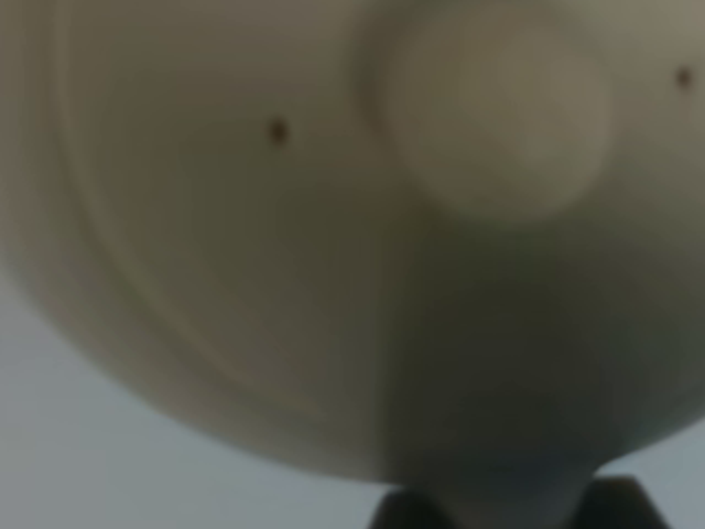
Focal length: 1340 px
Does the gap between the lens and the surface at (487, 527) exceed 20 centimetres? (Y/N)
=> N
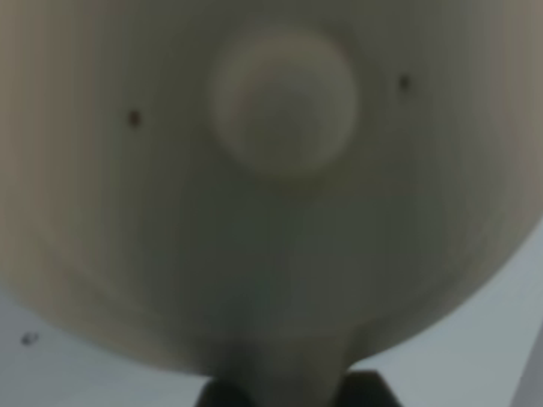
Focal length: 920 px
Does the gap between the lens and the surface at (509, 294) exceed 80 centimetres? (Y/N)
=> N
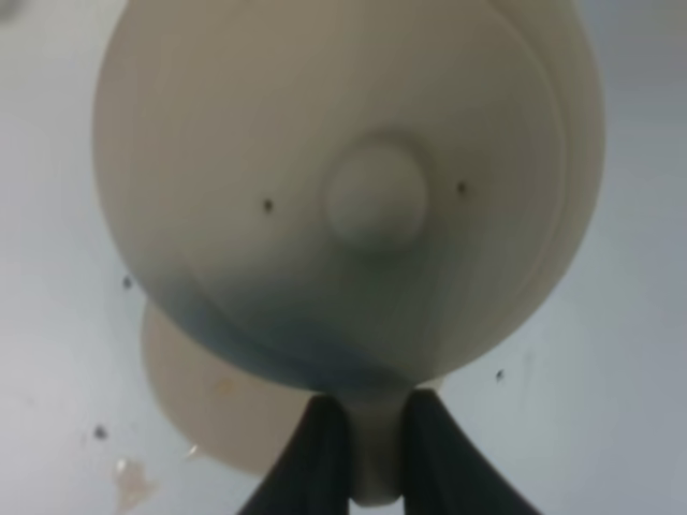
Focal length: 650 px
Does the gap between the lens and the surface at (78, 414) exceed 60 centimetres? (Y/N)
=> N
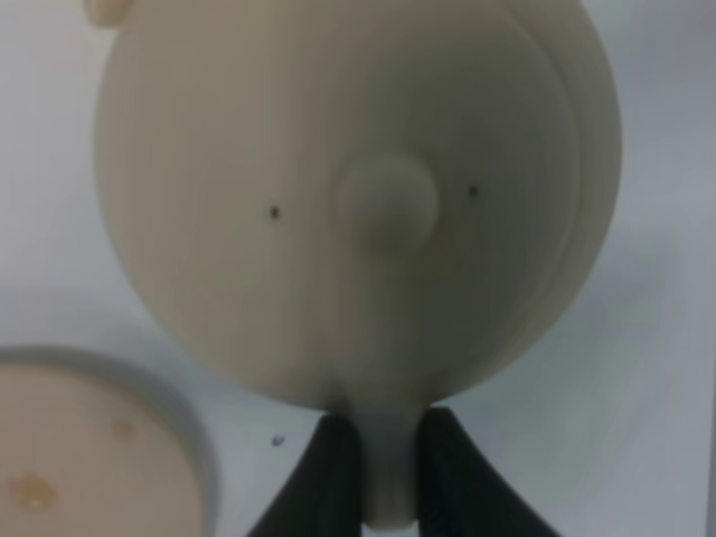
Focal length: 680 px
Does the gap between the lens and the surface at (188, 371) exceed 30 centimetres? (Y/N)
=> N
